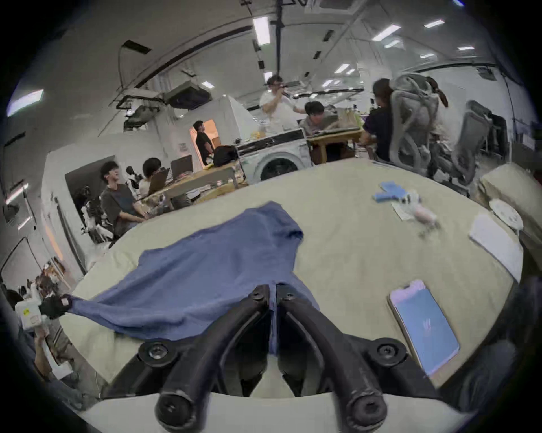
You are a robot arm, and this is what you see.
How far from the camera would you say the surface at [225, 272] is, in cm? Digits only. Answer: 30
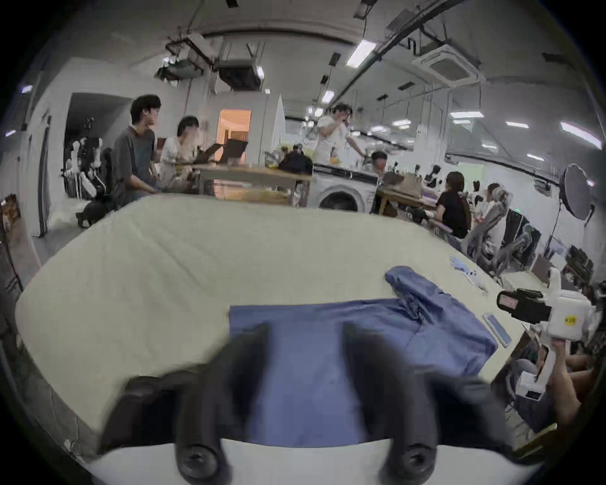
How far from the camera would you say the shirt seen at [443, 334] is, in cm? Digits only. Answer: 30
